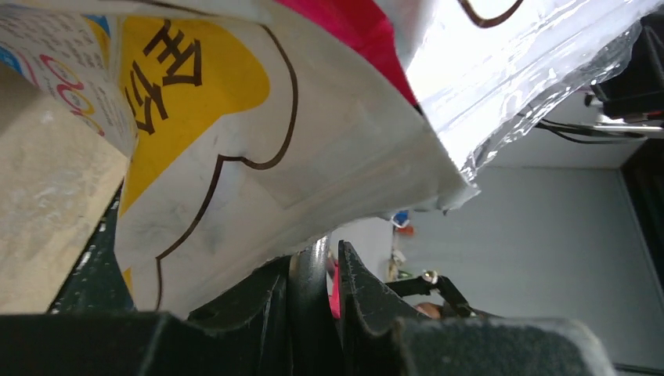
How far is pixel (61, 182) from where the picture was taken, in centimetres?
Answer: Depth: 22.1 cm.
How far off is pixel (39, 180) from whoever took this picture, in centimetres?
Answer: 20.7 cm.
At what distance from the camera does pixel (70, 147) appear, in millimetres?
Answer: 226 mm.
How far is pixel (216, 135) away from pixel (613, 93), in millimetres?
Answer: Somewhere around 192 mm.
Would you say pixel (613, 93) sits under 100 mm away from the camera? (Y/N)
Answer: N
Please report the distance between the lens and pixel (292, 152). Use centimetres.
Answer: Around 7.8 cm.
